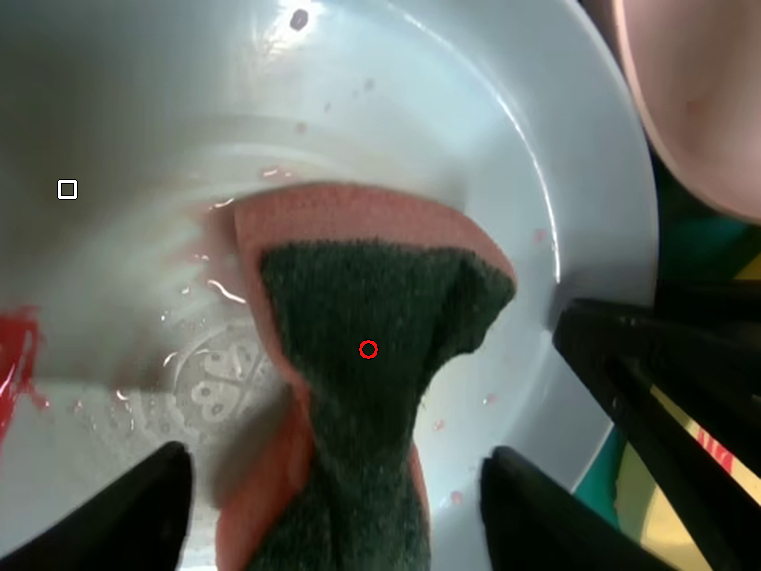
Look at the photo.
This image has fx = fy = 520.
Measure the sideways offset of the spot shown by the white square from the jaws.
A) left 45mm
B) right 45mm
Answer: A) left 45mm
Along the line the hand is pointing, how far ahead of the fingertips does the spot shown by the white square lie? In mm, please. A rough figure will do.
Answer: 15mm
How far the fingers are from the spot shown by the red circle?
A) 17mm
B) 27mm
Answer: B) 27mm
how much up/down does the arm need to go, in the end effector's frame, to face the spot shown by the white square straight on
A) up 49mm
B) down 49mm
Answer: A) up 49mm
